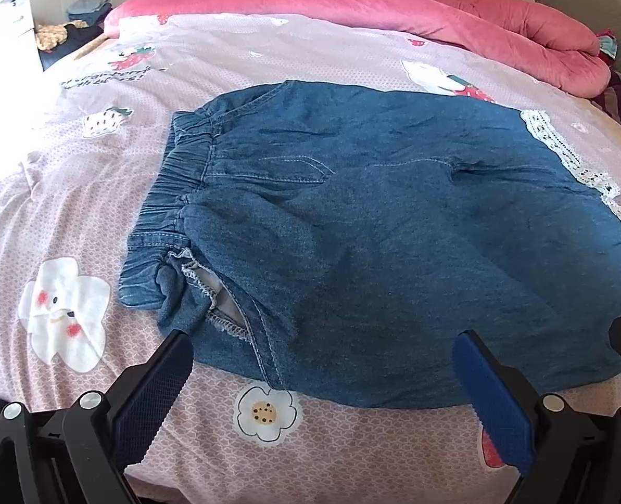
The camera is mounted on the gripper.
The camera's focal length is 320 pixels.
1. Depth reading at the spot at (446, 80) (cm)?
~41.6 centimeters.
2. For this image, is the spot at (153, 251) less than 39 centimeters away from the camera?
Yes.
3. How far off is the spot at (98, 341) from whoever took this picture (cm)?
~15.4 centimeters.
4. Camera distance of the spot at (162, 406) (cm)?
~8.2 centimeters.
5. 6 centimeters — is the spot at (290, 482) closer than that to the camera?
No.
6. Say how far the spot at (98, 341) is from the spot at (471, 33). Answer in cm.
~88.2 centimeters.
